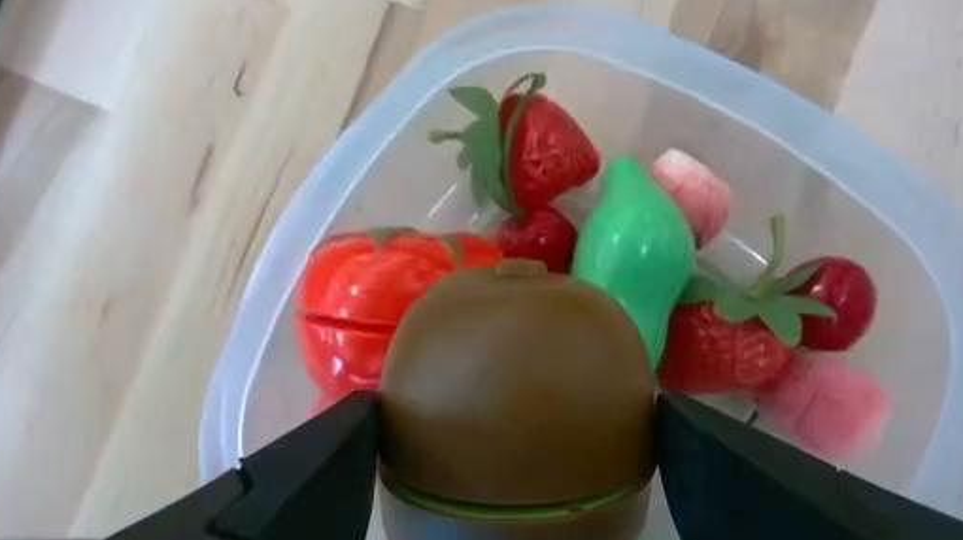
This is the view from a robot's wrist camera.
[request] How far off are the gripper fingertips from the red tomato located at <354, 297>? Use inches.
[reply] The red tomato located at <354, 297> lies roughly 2.2in from the fingertips.
